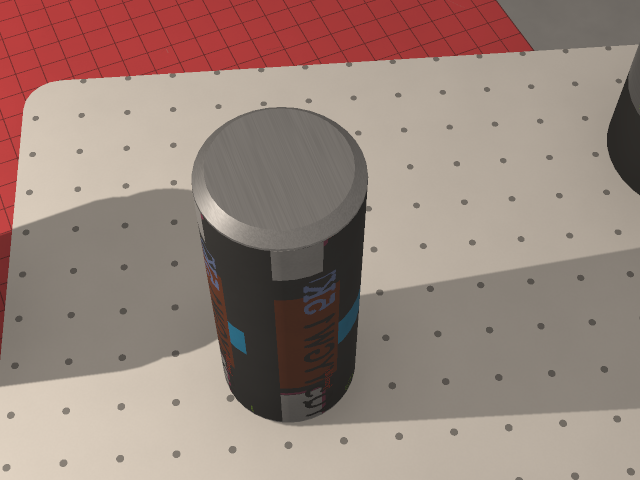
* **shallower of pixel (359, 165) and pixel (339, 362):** Pixel (359, 165)
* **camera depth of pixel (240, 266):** 12 inches
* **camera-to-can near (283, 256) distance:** 12 inches
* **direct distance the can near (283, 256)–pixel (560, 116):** 9 inches
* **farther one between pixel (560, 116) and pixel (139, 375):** Pixel (560, 116)
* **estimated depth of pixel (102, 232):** 18 inches
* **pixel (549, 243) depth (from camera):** 18 inches
